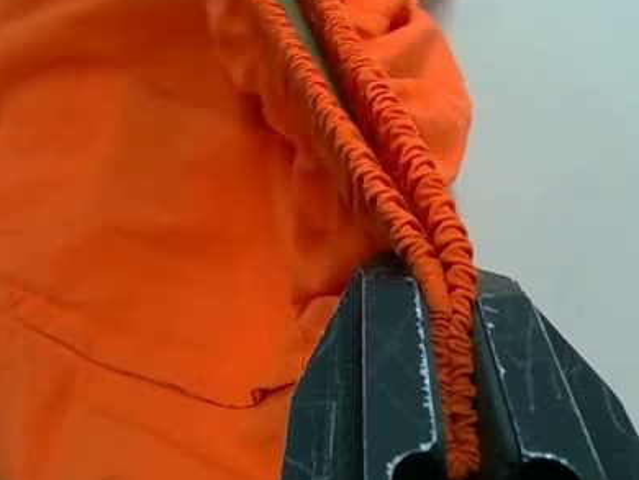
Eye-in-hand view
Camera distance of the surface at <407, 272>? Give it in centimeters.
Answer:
About 7.5 cm.
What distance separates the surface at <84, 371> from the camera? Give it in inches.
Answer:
About 7.7 in.
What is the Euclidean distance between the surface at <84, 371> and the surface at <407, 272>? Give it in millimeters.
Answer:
About 150 mm.
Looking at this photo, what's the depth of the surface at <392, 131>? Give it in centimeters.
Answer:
About 8.7 cm.
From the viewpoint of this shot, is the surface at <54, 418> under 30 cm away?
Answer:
Yes.
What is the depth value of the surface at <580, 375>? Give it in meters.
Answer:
About 0.064 m.
